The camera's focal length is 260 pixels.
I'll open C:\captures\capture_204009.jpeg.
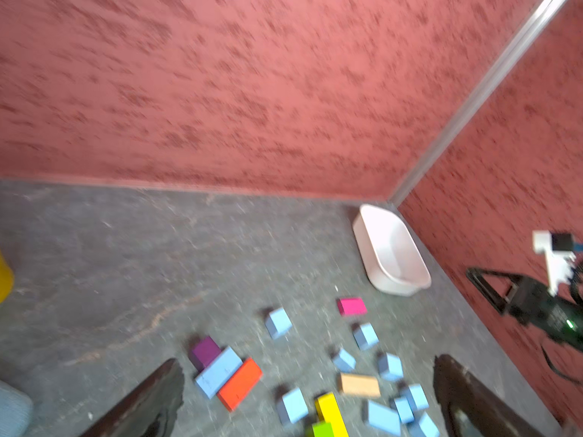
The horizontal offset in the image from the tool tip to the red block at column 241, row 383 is 0.095m to the left.
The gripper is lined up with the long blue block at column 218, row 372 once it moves 0.126m to the left and 0.246m down.
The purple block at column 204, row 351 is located 0.317m from the end effector's fingertips.
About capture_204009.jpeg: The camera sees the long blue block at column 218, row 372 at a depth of 0.357m.
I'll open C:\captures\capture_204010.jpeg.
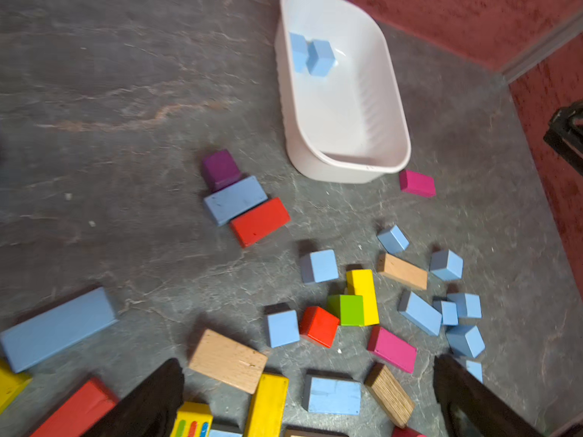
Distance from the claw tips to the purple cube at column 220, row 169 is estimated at 0.210m.
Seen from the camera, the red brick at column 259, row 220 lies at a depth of 0.275m.
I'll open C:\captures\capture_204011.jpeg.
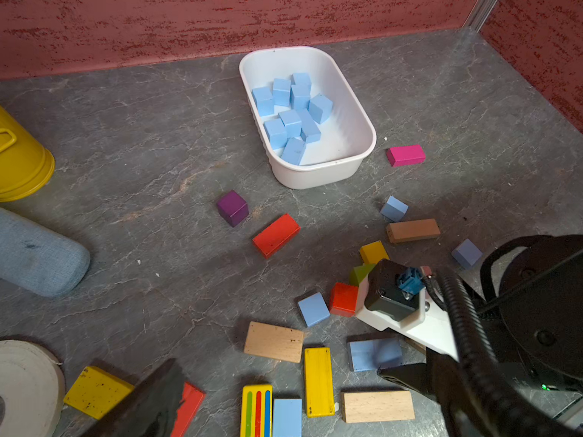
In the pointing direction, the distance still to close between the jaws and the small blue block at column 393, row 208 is 0.279m.
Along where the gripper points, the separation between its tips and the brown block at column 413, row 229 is 0.265m.
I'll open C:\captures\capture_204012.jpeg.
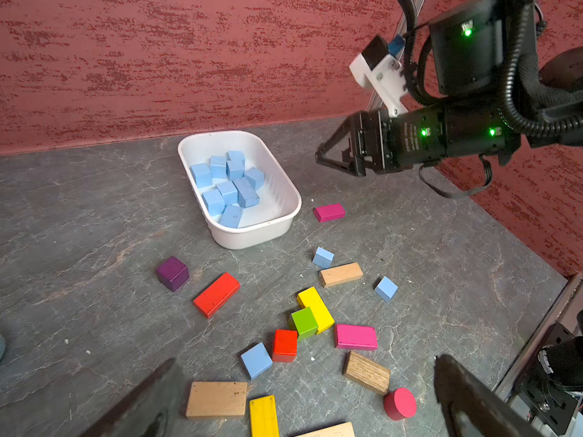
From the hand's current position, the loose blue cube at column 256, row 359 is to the left.
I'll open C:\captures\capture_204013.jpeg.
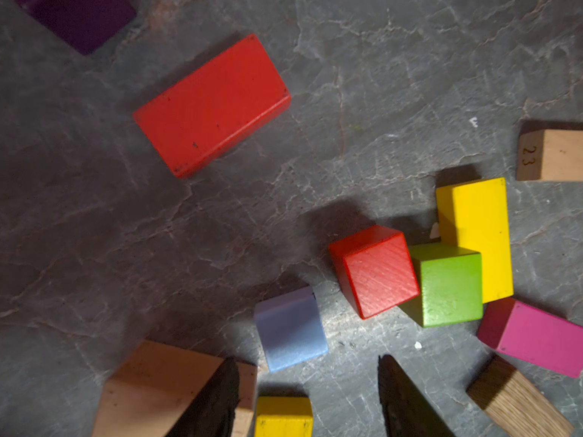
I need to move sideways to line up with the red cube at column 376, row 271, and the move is 0.029m to the right.
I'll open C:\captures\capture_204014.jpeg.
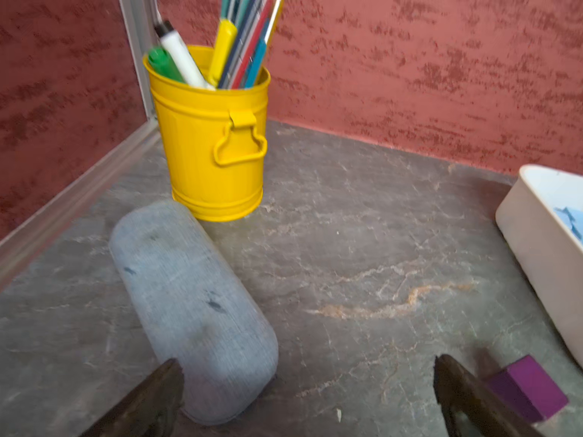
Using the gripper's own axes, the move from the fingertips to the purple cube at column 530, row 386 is 0.143m to the right, 0.073m down and 0.039m forward.
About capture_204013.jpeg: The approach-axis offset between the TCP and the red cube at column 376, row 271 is 0.027m.
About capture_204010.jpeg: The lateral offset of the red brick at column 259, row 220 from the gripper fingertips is 0.052m to the left.
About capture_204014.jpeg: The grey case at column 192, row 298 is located 0.095m from the end effector's fingertips.
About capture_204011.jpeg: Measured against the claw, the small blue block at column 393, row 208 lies right.
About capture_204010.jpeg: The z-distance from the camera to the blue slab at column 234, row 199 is 0.268m.
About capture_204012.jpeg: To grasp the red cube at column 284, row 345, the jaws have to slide left.
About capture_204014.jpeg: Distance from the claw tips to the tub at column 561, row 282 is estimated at 0.260m.
